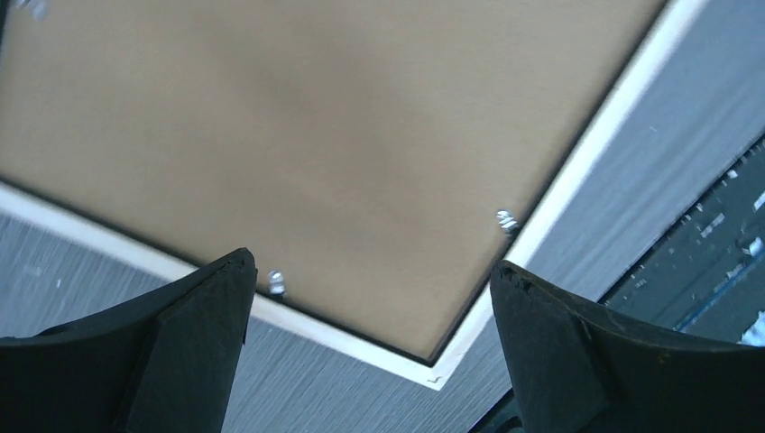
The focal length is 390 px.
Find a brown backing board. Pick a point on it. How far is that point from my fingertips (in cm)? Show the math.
Where the fingertips would meet: pixel (374, 265), depth: about 14.9 cm
Brown backing board: pixel (322, 134), depth: about 23.7 cm
Forward = object depth - fingertip depth = 23.7 - 14.9 = 8.8 cm
Right of the fingertips: about -3.3 cm
Down from the fingertips: about -6.8 cm
Straight-line distance = sqrt(forward^2 + right^2 + down^2) = sqrt(8.8^2 + (-3.3)^2 + (-6.8)^2) = 11.6 cm
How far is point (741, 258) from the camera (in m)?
0.270
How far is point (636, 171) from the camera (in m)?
0.251
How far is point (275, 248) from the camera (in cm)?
25.9
